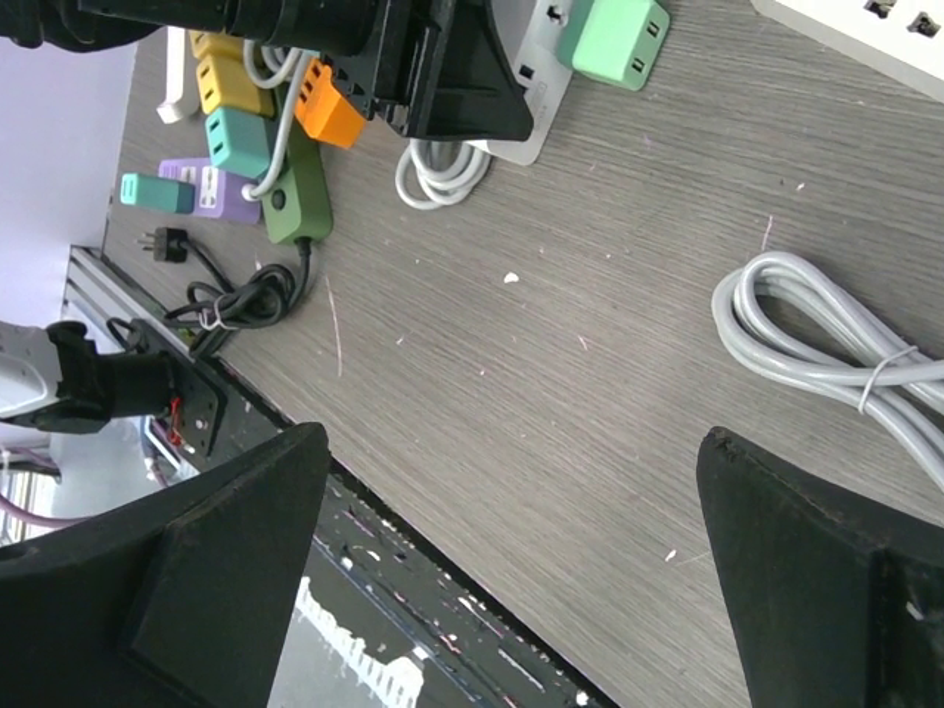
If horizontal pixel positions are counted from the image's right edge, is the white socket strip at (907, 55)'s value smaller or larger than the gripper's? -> Smaller
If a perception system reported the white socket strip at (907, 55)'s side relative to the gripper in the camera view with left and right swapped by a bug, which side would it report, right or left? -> Left
